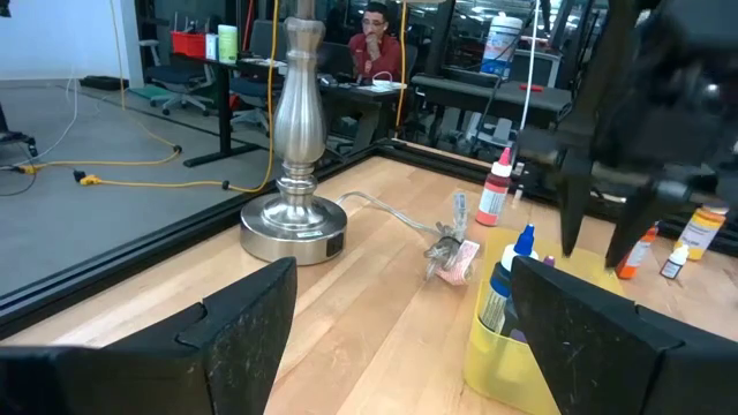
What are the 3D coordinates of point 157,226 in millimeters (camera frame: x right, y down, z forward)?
(-1004, 71, 1734)

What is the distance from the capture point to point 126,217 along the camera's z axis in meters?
1.763

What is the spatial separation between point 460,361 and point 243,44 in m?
2.237

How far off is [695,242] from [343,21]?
222.2 centimetres

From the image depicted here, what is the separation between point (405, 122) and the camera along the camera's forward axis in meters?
1.369

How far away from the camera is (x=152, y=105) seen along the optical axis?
3455 mm

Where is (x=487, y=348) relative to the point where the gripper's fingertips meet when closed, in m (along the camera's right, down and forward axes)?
(0.074, 0.082, 0.164)

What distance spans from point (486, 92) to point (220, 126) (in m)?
1.945

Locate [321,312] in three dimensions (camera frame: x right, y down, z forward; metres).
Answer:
(-0.047, 0.094, 0.344)

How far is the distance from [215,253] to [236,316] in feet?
1.194

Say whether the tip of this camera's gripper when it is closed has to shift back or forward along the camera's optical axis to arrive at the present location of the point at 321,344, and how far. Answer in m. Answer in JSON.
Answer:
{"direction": "forward", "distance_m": 0.200}

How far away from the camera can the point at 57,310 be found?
30.0 cm

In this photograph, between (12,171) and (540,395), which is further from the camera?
(12,171)

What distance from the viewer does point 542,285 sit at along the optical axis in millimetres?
89

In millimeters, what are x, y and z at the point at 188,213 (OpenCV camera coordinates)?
(-933, 13, 1888)

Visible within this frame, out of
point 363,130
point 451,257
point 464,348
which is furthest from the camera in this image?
point 363,130

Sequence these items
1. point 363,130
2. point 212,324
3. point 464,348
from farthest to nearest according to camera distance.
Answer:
point 363,130 → point 464,348 → point 212,324

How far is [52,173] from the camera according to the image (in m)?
2.048

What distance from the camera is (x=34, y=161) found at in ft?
6.981

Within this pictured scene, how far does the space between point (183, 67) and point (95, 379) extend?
3851 millimetres

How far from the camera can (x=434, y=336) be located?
33.8 cm

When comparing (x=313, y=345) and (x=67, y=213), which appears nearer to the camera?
(x=313, y=345)

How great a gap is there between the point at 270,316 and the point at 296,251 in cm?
31.8

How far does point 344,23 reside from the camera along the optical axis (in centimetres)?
229.7

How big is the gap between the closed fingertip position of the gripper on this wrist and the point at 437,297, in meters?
0.296

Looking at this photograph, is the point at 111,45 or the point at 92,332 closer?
the point at 92,332

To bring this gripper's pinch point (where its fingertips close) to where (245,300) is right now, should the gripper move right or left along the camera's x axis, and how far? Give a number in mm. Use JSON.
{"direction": "left", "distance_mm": 36}
